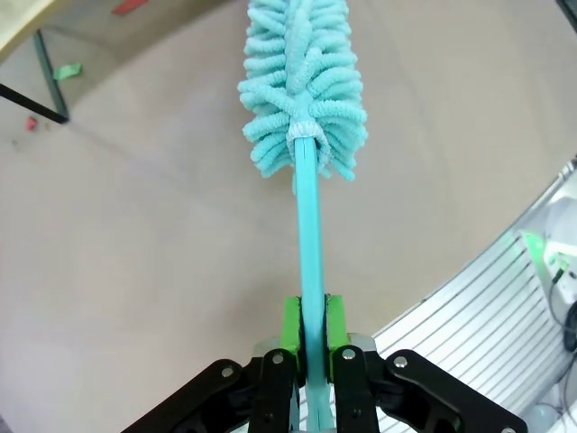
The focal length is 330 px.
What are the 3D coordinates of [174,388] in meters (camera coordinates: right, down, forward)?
(-0.133, 0.186, 0.319)

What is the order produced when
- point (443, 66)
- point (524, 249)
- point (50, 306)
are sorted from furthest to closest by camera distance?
point (524, 249), point (443, 66), point (50, 306)

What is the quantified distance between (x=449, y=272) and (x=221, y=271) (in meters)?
0.25

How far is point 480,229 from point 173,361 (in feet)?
1.26

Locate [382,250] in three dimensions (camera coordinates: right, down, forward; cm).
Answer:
(9.4, 2.9, 33.7)

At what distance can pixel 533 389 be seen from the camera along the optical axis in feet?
1.70

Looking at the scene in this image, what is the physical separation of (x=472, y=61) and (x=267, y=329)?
41.5cm

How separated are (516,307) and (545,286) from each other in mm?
86

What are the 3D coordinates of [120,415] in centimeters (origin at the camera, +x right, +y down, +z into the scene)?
(-21.2, 23.6, 31.2)

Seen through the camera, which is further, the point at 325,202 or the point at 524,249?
the point at 524,249

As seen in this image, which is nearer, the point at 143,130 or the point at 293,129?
the point at 293,129

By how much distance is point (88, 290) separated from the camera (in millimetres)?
310

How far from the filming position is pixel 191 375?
1.052ft

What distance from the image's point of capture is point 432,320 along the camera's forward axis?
492 millimetres

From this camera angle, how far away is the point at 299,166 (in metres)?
0.14

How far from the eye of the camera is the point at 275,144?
150 mm

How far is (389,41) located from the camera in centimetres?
33.7

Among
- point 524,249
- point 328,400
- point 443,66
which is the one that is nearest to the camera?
point 328,400

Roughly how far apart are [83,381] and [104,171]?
0.832ft

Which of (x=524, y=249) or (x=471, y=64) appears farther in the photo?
(x=524, y=249)

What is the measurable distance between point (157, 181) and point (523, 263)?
24.25 inches

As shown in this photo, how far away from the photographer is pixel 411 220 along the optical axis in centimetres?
34.0

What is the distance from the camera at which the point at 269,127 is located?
0.470ft
